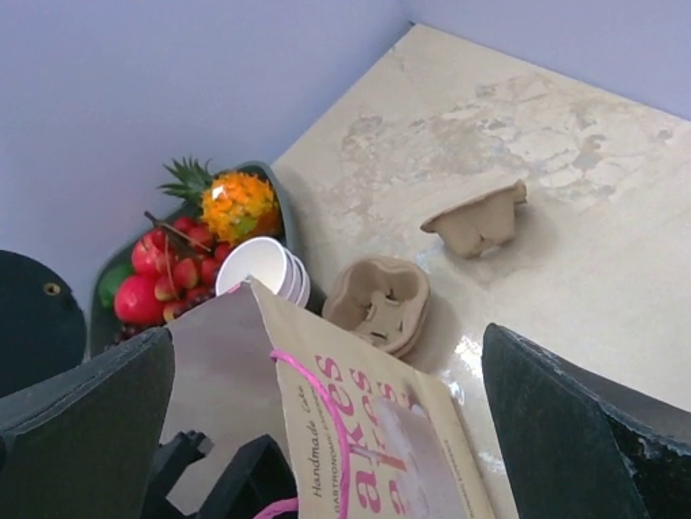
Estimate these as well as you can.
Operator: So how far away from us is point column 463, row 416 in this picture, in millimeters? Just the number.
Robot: 500
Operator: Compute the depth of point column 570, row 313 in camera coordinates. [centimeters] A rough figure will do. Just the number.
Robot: 50
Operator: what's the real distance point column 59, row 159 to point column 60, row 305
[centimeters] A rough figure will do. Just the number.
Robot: 64
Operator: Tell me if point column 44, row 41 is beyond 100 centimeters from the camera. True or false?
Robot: False
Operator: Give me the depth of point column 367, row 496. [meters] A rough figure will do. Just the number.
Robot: 0.28
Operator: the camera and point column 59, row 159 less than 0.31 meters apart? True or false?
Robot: False
